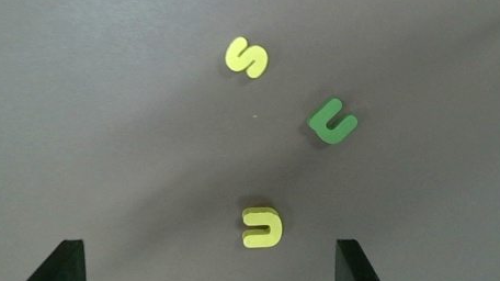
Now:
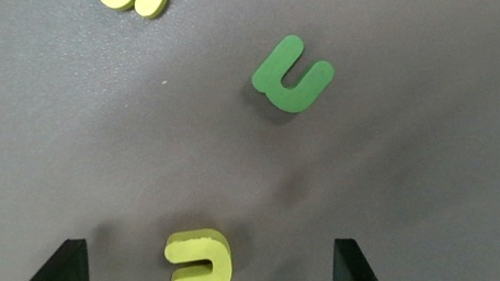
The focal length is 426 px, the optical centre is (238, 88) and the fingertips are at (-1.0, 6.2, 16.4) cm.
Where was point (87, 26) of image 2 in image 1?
[214, 79]
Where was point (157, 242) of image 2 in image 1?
[237, 211]
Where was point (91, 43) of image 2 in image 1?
[216, 90]
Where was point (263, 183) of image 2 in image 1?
[306, 183]
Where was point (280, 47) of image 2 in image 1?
[328, 105]
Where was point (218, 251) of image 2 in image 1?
[275, 221]
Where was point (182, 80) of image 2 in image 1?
[266, 116]
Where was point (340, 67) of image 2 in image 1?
[362, 120]
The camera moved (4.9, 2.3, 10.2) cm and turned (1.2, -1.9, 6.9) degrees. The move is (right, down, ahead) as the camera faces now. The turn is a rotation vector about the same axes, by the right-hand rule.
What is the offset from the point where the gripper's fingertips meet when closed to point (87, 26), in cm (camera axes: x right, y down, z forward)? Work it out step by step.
Same point in image 1: (214, 79)
Lens distortion: small
With the camera's turn undone = (214, 79) rotated by (-1.2, 1.9, -6.9) degrees = (228, 90)
Parallax in x = 228 - 87 = 141 px
Pixels from centre = 228 - 238 = -10 px
Depth = (focal length * move right - pixels from centre * move ahead) / parallax = (426 * 4.9 - (-10) * 10.2) / 141 = (2087.4 - (-102)) / 141 = 2189.4 / 141 = 15.5 cm
Right of the camera = (x - centre x) * depth / focal length = (87 - 238) * 15.5 / 426 = -5.5 cm
Down from the camera = (y - centre y) * depth / focal length = (26 - 88) * 15.5 / 426 = -2.3 cm
Offset = (right, down, depth) - fingertips = (-5.5, -2.3, 15.5) - (-1.0, 6.2, 16.4) = (-4.5, -8.5, -0.9) cm
Would closing now pinch that exact spot? no
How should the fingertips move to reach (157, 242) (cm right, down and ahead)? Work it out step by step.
Same point in image 1: (237, 211)
Lens distortion: small
With the camera's turn undone = (237, 211) rotated by (-1.2, 1.9, -6.9) degrees = (267, 219)
Parallax in x = 267 - 157 = 110 px
Pixels from centre = 267 - 238 = 29 px
Depth = (focal length * move right - pixels from centre * move ahead) / parallax = (426 * 4.9 - 29 * 10.2) / 110 = (2087.4 - 295.8) / 110 = 1791.6 / 110 = 16.3 cm
Right of the camera = (x - centre x) * depth / focal length = (157 - 238) * 16.3 / 426 = -3.1 cm
Down from the camera = (y - centre y) * depth / focal length = (242 - 88) * 16.3 / 426 = 5.9 cm
Offset = (right, down, depth) - fingertips = (-3.1, 5.9, 16.3) - (-1.0, 6.2, 16.4) = (-2.1, -0.3, -0.1) cm
Would closing now pinch that exact spot? maybe
